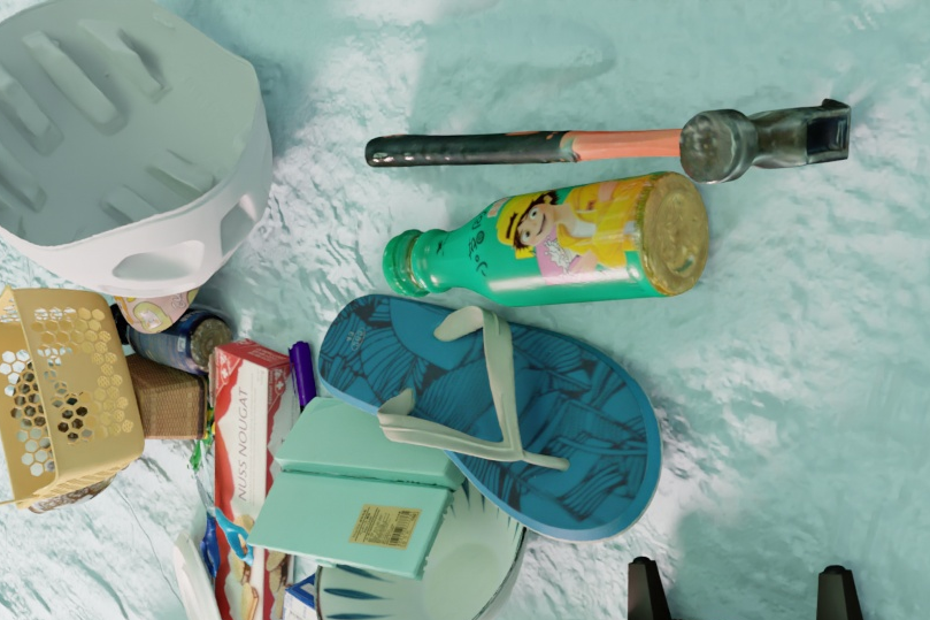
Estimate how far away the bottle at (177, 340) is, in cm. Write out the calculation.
Edge pixels: (135, 352), (229, 325)
Actual span ≈ 9.1 cm
Apparent span = √((229 − 135)² + (352 − 325)²) = 98 px
Focal length ≈ 1050 px
Distance = focal length × actual span / apparent span = 1050 × 9.1 / 98 = 97.5 cm
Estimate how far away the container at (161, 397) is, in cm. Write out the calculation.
Edge pixels: (147, 359), (147, 439)
Actual span ≈ 7.6 cm
Apparent span = 439 − 359 = 80 px
Distance = focal length × actual span / apparent span = 1050 × 7.6 / 80 = 99.8 cm
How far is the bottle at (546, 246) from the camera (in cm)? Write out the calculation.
Edge pixels: (383, 254), (708, 230)
Actual span ≈ 19.8 cm
Apparent span = √((708 − 383)² + (254 − 230)²) = 326 px
Distance = focal length × actual span / apparent span = 1050 × 19.8 / 326 = 63.8 cm
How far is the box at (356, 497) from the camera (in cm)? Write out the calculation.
Edge pixels: (274, 460), (437, 532)
Actual span ≈ 13.1 cm
Apparent span = √((437 − 274)² + (532 − 460)²) = 178 px
Distance = focal length × actual span / apparent span = 1050 × 13.1 / 178 = 77.3 cm
